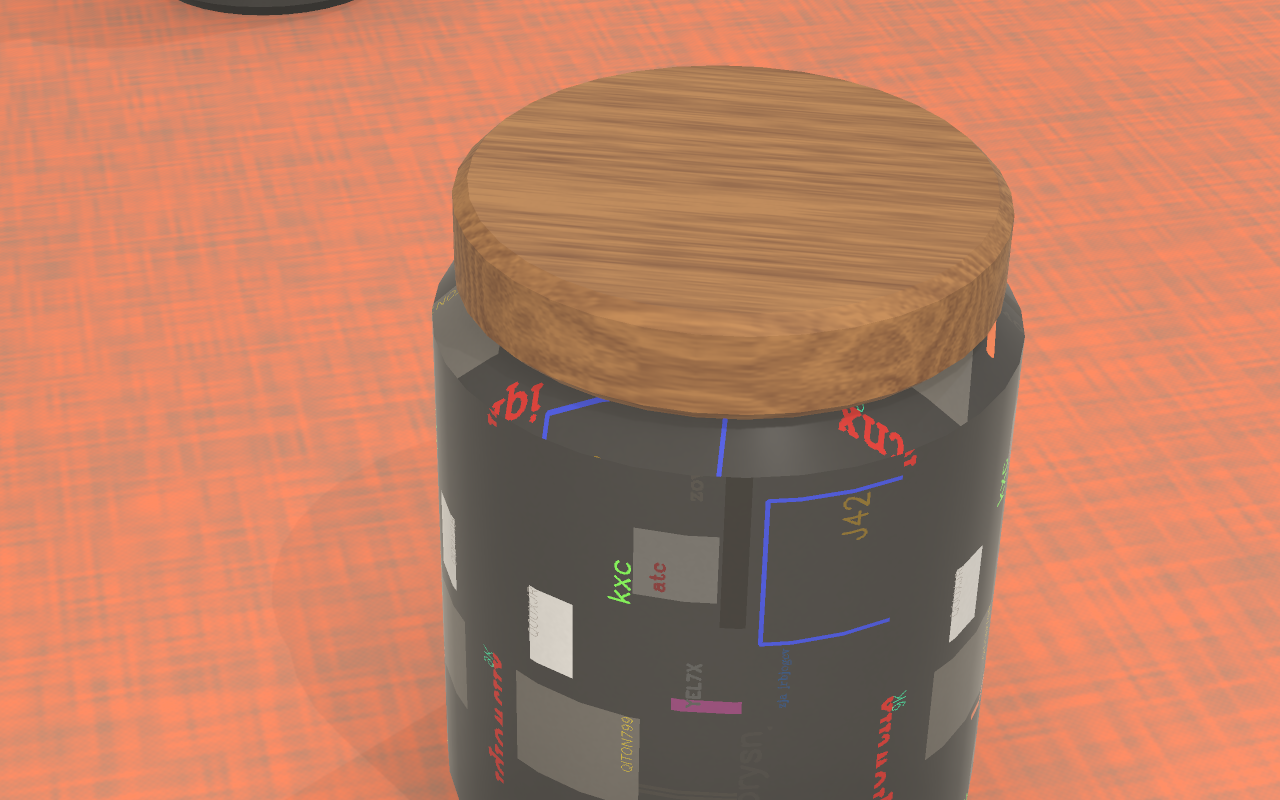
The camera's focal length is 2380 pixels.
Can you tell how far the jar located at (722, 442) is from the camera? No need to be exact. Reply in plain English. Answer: Close to 29 cm.
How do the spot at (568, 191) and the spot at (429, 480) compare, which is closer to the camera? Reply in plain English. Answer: That would be the spot at (568, 191).
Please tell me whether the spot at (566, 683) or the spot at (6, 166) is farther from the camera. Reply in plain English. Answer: I'd go with the spot at (6, 166).
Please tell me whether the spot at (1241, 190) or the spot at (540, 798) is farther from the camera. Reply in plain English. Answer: The spot at (1241, 190) is the farther one.
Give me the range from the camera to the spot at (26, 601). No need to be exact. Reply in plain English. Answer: 40 cm from the camera.
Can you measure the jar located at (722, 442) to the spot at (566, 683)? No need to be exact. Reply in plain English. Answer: I get 4 cm.
